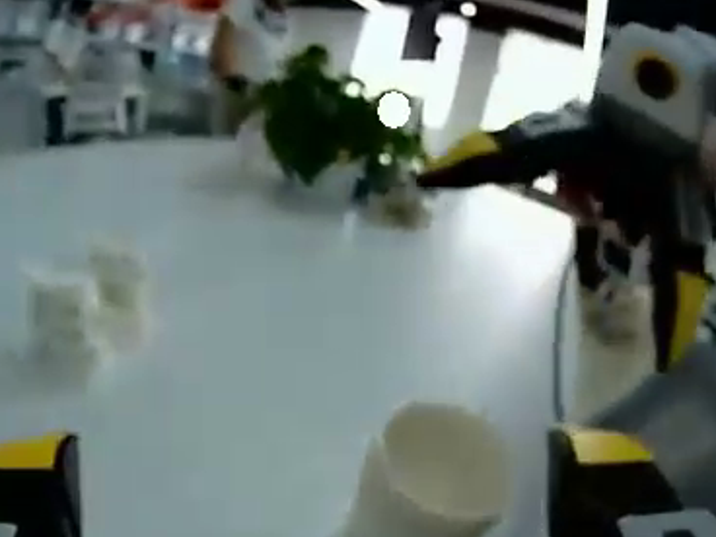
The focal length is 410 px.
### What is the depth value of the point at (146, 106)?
246.3cm

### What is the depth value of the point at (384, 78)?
500.8cm

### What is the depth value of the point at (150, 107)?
248.2cm

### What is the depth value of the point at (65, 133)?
208.6cm

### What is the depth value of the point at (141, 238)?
51.1cm

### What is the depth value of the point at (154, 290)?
41.1cm

